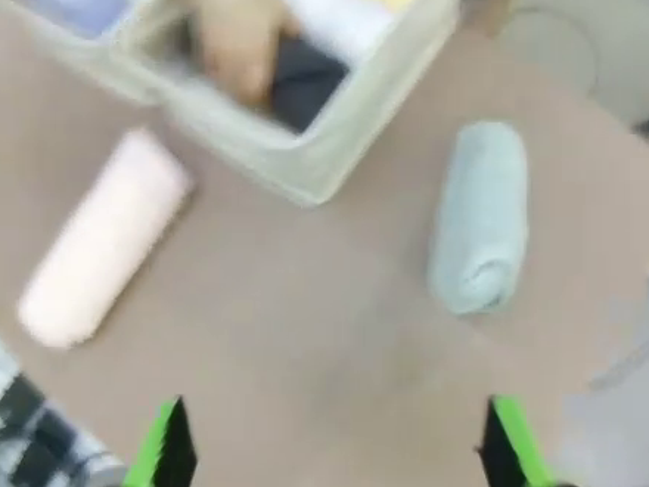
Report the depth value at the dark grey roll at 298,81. I'd say 0.479 m.
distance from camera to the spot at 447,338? 0.500 m, roughly.
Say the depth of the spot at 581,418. It's about 1.305 m away.
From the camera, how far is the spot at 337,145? The spot at 337,145 sits about 0.452 m away.
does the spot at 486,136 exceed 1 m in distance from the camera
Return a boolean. False
